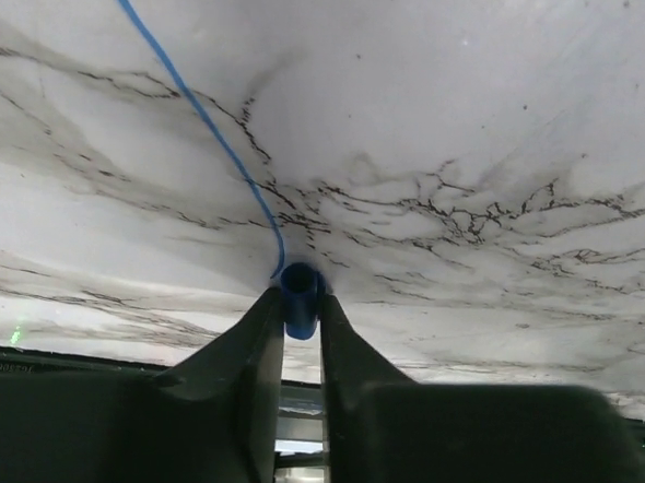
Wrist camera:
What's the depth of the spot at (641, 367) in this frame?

The depth is 23.5 centimetres.

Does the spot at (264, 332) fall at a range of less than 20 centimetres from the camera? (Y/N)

Y

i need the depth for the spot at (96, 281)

About 14.2 centimetres from the camera.

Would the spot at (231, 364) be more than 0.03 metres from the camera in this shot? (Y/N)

Y

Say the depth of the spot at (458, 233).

That's 11.1 centimetres.

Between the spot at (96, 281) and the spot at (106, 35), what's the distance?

Roughly 10.1 centimetres.

